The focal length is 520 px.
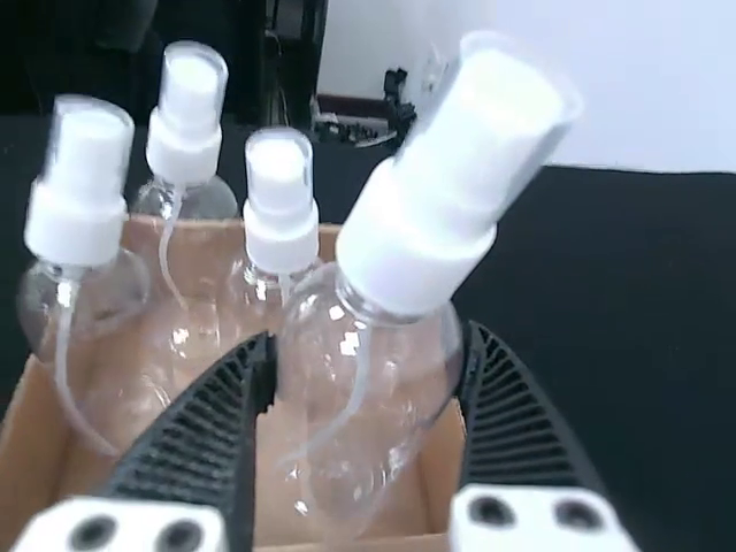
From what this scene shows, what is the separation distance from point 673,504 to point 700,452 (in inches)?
1.50

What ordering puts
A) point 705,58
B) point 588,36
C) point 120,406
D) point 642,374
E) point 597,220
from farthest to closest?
point 588,36, point 705,58, point 597,220, point 642,374, point 120,406

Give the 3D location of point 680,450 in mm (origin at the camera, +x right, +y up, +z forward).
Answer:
(163, -92, 268)

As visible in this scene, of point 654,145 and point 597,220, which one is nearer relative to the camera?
point 597,220

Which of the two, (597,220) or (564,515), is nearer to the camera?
(564,515)

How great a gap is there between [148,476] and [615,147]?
3.013 feet

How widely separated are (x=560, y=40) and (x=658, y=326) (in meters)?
0.804

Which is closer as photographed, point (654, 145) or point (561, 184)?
point (561, 184)

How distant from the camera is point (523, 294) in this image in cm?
32.6

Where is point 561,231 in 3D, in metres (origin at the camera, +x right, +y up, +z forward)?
(0.143, 0.027, 0.374)

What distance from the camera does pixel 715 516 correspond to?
0.247 metres

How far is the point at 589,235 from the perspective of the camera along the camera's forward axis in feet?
1.234

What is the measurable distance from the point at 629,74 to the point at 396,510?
0.817 m

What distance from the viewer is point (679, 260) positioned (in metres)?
0.369

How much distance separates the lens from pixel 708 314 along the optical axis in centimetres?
33.7

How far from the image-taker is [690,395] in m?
0.292

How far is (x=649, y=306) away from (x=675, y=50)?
0.568 meters

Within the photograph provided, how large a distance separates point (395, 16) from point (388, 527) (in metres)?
1.739

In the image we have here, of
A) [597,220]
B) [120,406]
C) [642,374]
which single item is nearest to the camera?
[120,406]

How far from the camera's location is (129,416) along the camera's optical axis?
23.0cm

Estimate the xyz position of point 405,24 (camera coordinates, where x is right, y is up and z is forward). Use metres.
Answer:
(0.142, 0.794, 1.698)

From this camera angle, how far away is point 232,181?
35.9 cm

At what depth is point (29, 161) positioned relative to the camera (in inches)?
12.96
